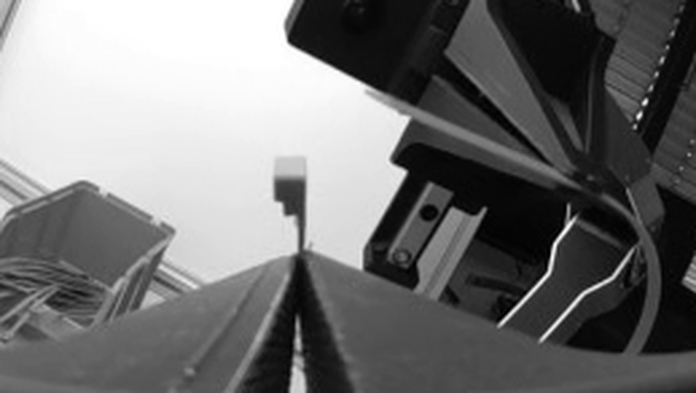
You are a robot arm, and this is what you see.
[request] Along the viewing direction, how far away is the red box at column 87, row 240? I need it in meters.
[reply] About 0.726 m from the camera.
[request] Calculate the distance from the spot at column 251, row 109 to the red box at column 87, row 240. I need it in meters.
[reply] Looks like 0.282 m.
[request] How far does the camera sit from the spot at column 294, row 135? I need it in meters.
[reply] Depth: 0.818 m.
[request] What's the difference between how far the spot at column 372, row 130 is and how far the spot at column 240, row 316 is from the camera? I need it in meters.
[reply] Approximately 0.739 m.
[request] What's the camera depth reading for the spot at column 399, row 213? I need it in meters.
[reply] Depth: 0.226 m.
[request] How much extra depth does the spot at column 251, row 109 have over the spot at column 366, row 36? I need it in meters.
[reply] It's 0.601 m farther away.
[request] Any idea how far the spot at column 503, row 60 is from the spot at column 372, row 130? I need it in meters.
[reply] Just about 0.661 m.
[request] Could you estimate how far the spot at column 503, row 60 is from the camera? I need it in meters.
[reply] Somewhere near 0.151 m.
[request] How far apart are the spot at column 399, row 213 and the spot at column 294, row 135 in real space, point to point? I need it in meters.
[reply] I get 0.605 m.
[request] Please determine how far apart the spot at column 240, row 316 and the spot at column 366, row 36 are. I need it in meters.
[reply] The distance is about 0.161 m.
